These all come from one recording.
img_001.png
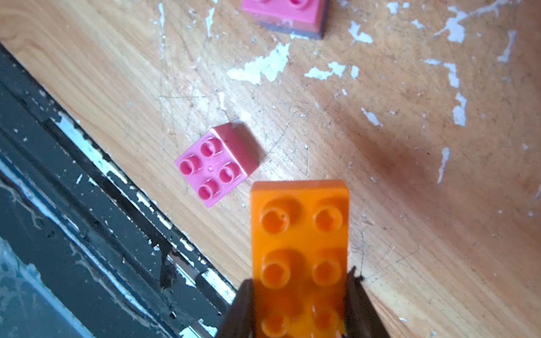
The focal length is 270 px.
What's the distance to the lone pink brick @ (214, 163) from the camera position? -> Its depth is about 5.8 inches.
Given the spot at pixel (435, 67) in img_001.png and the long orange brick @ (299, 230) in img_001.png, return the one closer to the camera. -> That's the long orange brick @ (299, 230) in img_001.png.
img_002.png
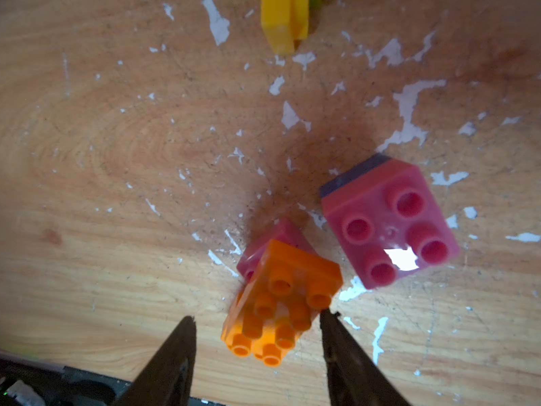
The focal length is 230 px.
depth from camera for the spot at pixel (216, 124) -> It's about 4.5 inches away.
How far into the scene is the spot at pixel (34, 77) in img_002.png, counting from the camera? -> Somewhere near 4.9 inches.
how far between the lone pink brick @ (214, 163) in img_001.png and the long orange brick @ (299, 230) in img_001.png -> About 3.0 inches.
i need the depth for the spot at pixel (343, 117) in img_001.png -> 5.6 inches or so.
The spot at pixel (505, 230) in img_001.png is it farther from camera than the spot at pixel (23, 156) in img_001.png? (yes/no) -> No.
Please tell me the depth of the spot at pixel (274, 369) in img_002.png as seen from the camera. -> Approximately 5.9 inches.
